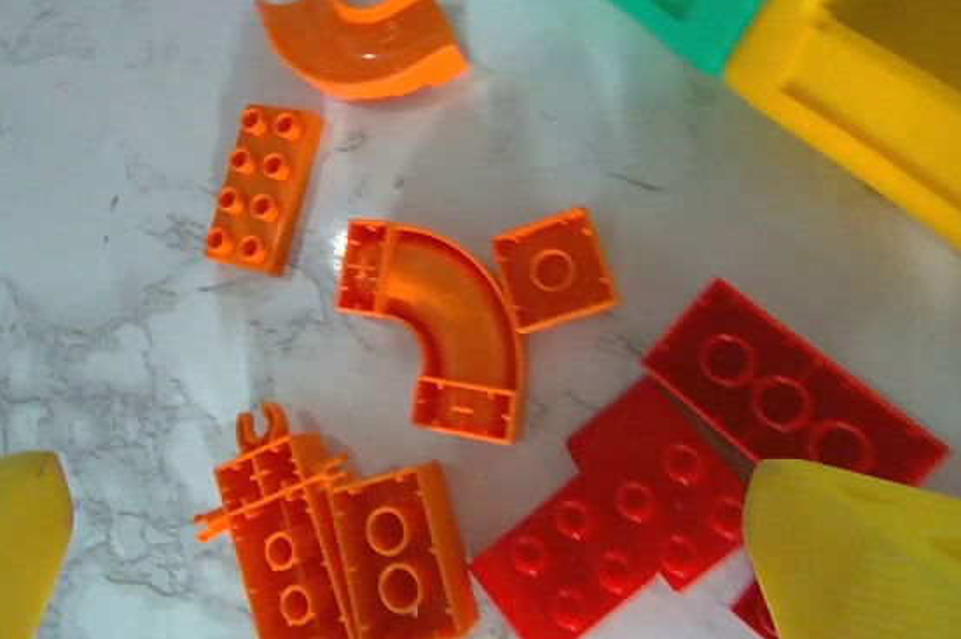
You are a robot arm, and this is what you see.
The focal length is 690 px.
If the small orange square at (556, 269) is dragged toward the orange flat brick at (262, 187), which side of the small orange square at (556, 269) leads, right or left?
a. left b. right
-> a. left
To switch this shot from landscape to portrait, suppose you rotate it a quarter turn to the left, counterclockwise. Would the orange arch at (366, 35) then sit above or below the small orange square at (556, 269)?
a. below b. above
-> a. below
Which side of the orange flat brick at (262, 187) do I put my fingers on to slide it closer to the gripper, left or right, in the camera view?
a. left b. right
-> a. left
